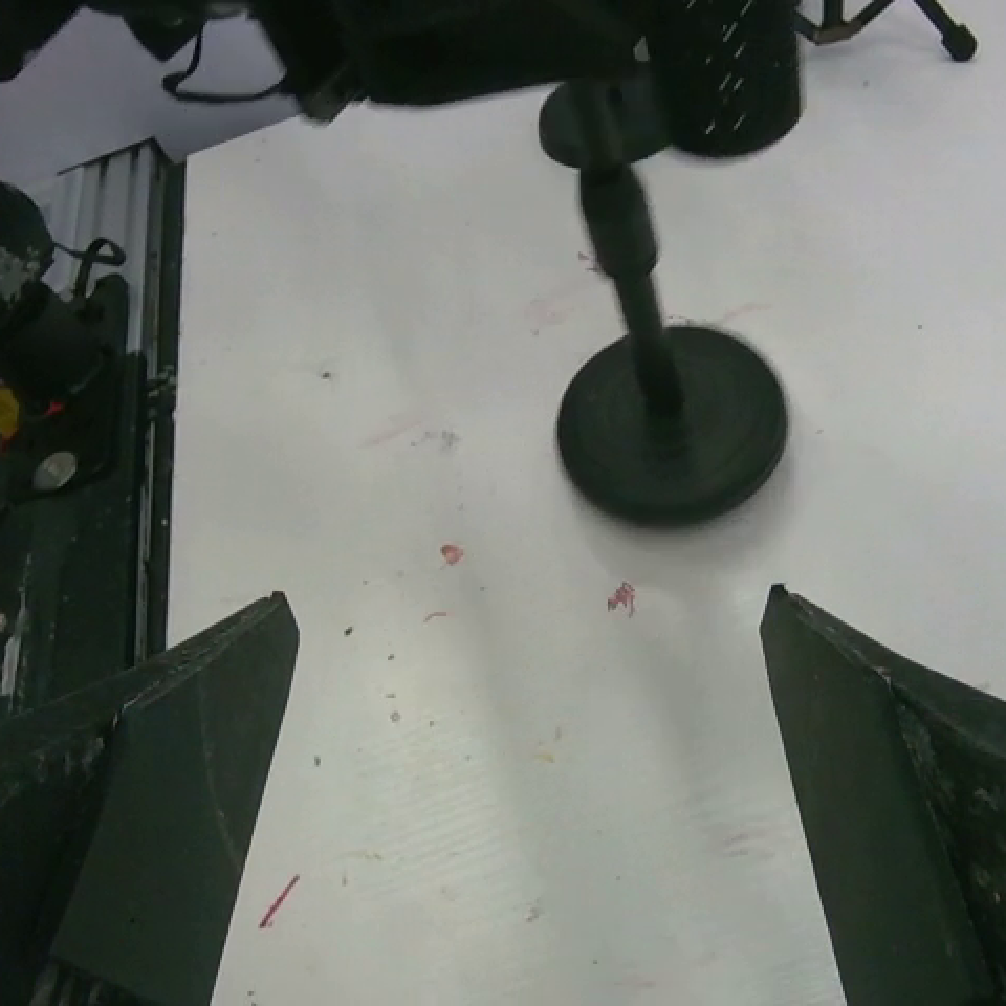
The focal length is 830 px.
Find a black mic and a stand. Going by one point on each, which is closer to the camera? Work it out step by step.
Black mic: at (719, 53), depth ≈ 20.4 cm
Stand: at (673, 418), depth ≈ 40.2 cm
Depths: 20.4 < 40.2
Closer: black mic
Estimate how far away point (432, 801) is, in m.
0.351
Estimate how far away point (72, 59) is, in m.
0.665
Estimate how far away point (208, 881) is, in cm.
11.3
